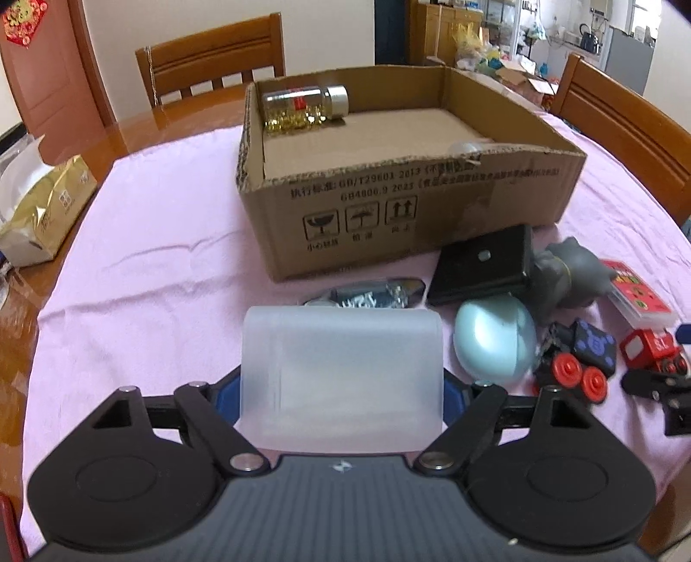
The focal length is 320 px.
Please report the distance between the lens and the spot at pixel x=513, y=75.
It's 220.6 cm away.
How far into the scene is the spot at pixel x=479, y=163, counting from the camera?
Depth: 16.4 cm.
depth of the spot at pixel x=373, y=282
Maybe 19.3 cm.
